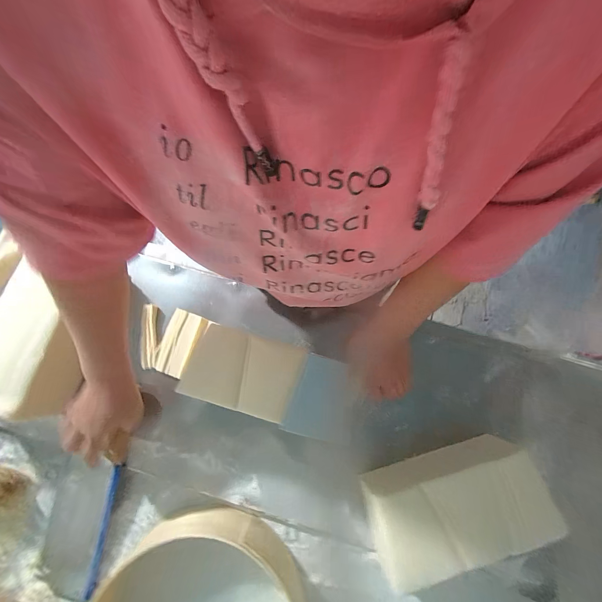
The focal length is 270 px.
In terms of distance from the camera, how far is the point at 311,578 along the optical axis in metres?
0.42

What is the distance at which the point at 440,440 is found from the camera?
1.462 feet

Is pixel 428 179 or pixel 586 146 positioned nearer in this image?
pixel 428 179

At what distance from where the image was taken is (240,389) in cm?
38.7

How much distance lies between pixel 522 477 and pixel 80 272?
1.970ft

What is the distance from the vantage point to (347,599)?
0.42m

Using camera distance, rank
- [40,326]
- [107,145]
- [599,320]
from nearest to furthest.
[107,145], [40,326], [599,320]

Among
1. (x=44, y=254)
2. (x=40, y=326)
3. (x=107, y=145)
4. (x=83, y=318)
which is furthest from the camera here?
(x=40, y=326)

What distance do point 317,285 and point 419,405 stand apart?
321mm

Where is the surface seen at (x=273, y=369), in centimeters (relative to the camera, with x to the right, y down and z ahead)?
(-4.0, 10.1, 39.8)

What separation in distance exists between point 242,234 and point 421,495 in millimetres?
392

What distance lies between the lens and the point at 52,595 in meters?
0.42

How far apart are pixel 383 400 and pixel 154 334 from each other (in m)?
0.41

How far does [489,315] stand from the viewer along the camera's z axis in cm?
132.6

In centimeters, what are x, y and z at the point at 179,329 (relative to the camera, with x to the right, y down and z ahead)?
(-21.6, 5.0, 48.1)

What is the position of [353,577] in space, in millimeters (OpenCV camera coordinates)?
(82, 435, 427)

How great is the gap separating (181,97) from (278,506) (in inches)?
20.46

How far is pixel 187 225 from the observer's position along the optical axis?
9.05 inches

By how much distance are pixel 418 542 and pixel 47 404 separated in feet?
1.89

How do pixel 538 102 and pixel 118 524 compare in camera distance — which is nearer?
pixel 538 102

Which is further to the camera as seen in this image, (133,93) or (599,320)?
(599,320)

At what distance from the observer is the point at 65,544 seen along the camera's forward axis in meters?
0.43

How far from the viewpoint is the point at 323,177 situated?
176 mm
